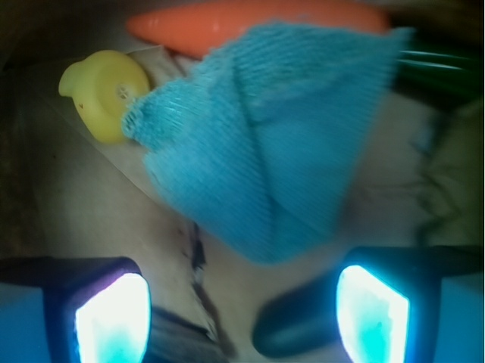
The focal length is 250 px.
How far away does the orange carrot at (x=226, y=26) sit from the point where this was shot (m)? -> 0.081 metres
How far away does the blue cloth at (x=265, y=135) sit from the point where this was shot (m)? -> 0.090 metres
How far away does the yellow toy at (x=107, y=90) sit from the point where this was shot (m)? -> 0.083 metres
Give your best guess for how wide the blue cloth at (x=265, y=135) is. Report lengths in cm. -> 6.9 centimetres
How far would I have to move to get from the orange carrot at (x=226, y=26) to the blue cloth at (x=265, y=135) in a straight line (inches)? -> 1.5 inches
